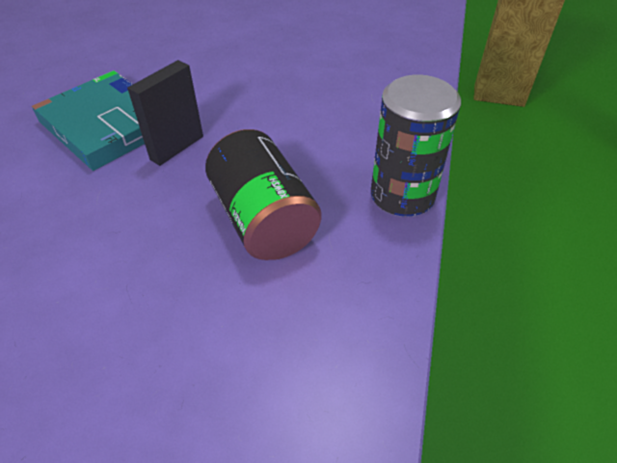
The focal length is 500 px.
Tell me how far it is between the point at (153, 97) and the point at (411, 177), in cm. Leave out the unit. 26.3
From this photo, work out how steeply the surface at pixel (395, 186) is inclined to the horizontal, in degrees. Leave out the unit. 90
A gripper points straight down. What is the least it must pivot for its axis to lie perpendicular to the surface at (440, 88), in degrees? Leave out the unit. 0
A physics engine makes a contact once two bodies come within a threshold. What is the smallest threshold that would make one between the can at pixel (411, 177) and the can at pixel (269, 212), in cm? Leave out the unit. 7.0
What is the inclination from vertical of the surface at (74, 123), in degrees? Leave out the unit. 90
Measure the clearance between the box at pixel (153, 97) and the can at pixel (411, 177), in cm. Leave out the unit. 20.6
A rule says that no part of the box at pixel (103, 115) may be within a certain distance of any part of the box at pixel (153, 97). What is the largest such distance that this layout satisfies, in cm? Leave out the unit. 2.1
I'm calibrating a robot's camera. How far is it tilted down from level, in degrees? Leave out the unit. 48
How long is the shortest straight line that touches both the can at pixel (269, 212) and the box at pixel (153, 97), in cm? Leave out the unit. 7.9
